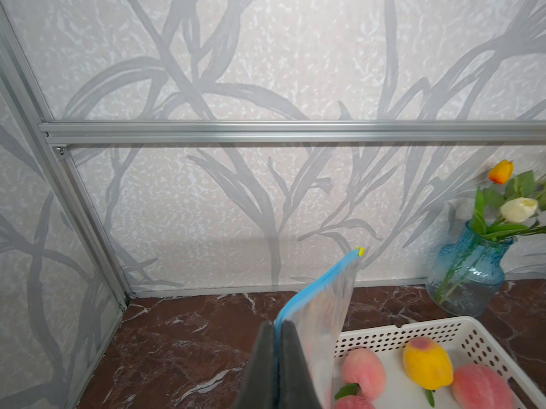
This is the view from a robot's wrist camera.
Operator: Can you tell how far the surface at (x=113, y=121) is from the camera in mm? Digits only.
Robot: 401
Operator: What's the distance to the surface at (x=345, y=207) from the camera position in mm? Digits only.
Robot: 531
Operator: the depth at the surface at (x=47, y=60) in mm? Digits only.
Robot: 365
